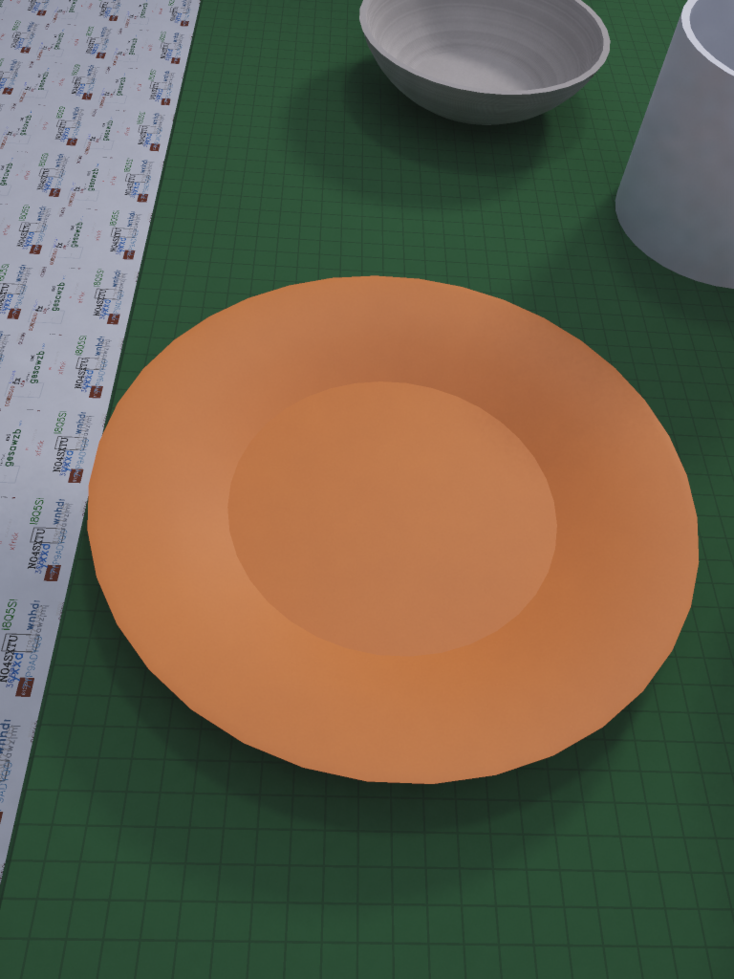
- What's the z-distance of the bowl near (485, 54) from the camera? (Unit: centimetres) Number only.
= 44.8
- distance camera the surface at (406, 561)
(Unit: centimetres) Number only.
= 26.9
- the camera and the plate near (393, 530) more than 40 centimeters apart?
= no
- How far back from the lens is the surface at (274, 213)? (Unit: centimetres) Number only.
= 36.8
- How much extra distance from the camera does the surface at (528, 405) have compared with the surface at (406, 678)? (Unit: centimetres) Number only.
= 6.1
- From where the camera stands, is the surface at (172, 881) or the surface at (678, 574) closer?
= surface at (172, 881)
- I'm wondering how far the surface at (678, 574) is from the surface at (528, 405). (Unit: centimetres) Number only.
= 7.9
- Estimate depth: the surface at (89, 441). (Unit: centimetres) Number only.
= 131.8
